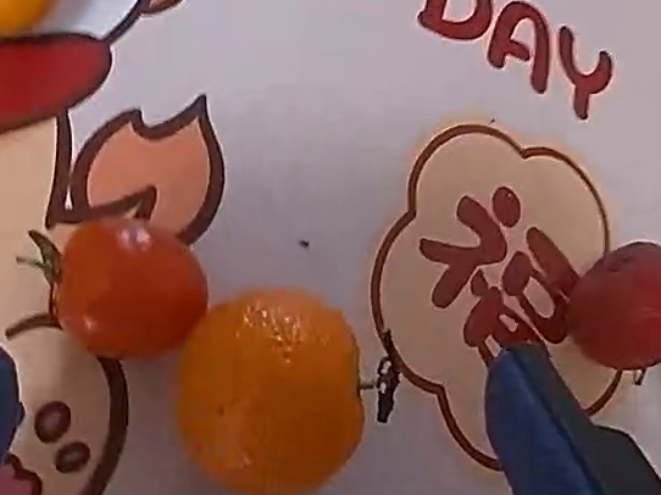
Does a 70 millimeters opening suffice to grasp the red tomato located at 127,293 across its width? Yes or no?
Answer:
Yes
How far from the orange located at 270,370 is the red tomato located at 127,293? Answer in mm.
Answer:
31 millimeters
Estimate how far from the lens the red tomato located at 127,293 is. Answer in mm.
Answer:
138 millimeters
